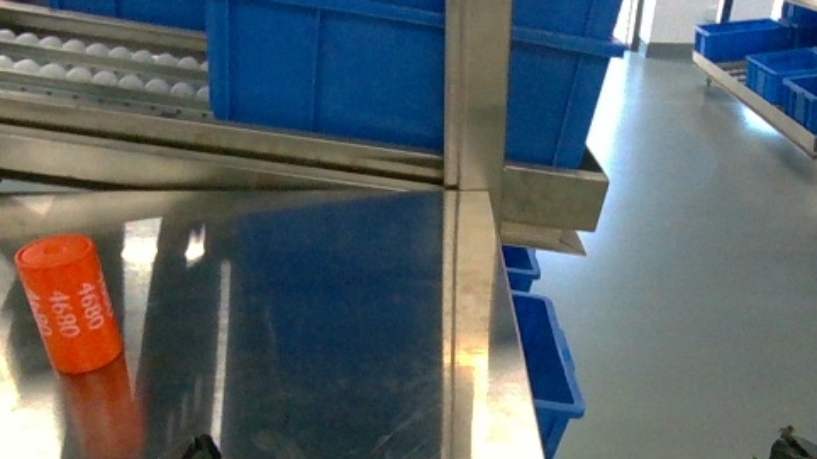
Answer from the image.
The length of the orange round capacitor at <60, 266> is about 9.1 cm.
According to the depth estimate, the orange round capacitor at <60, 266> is 42.4 cm from the camera.
